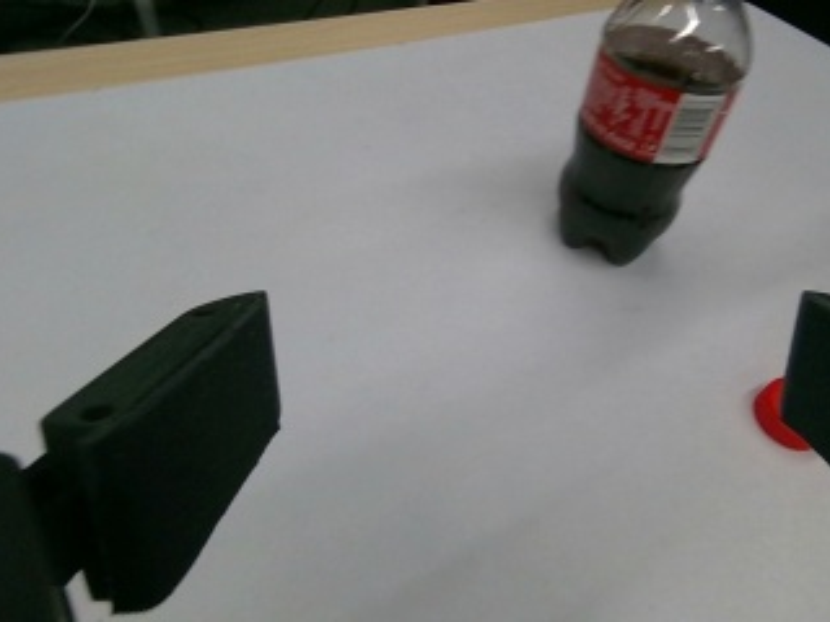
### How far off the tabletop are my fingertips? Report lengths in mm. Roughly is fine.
105 mm

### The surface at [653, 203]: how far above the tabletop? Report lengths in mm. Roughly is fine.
41 mm

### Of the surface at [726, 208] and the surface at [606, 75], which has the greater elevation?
the surface at [606, 75]

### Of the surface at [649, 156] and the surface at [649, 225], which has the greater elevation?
the surface at [649, 156]

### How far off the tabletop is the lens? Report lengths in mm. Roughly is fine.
193 mm

